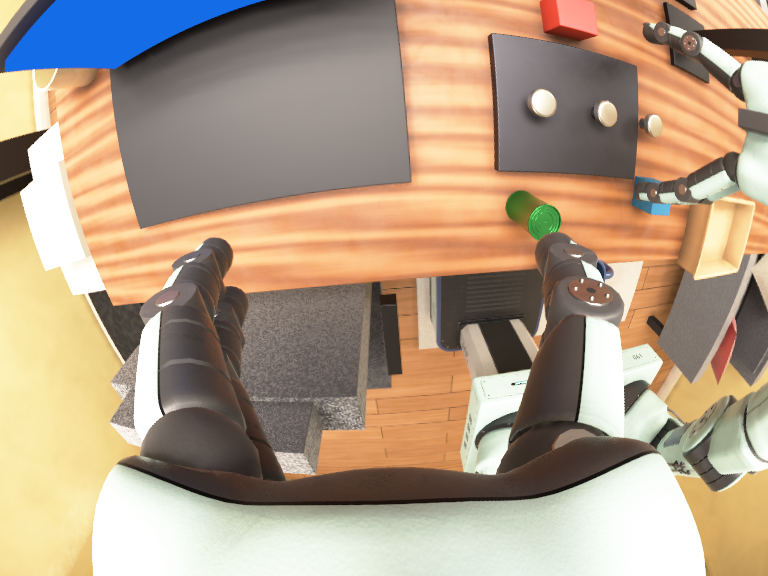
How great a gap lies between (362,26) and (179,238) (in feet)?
1.280

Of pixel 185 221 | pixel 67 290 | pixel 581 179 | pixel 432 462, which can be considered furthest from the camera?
pixel 432 462

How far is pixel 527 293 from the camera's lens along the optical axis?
1.176 metres

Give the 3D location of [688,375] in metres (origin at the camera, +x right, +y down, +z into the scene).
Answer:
(1.866, 0.536, 1.151)

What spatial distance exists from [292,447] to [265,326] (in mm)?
259

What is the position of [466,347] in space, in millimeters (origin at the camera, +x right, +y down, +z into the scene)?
(322, 232, 1151)

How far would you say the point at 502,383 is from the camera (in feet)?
1.873

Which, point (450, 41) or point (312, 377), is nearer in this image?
point (450, 41)

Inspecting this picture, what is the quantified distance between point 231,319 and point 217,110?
0.316 metres

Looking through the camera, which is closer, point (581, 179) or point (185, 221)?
point (581, 179)

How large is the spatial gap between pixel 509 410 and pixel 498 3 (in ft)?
2.234

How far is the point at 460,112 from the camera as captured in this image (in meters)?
0.321

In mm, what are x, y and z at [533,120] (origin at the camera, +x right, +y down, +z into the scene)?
(185, -207, 308)

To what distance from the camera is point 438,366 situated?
1720 millimetres

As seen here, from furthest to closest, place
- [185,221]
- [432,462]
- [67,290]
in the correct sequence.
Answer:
[432,462], [67,290], [185,221]

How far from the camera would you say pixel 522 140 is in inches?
12.68

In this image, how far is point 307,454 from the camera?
1.051ft

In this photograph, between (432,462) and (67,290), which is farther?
(432,462)

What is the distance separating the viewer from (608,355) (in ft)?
0.207

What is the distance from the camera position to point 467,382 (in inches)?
70.80

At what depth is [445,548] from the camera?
2.0 cm

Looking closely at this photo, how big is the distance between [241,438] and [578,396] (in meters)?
0.069

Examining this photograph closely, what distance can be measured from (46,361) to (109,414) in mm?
653
